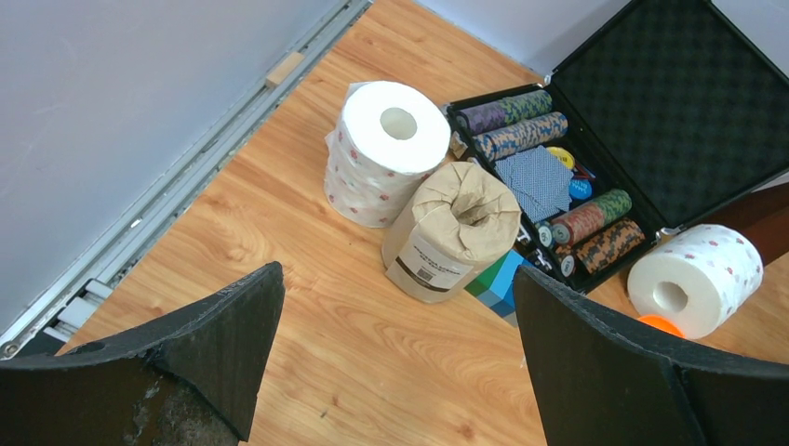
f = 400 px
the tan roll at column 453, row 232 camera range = 345 millimetres
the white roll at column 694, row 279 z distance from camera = 450 millimetres
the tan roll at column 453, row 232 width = 87 millimetres
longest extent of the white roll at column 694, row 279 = 140 millimetres
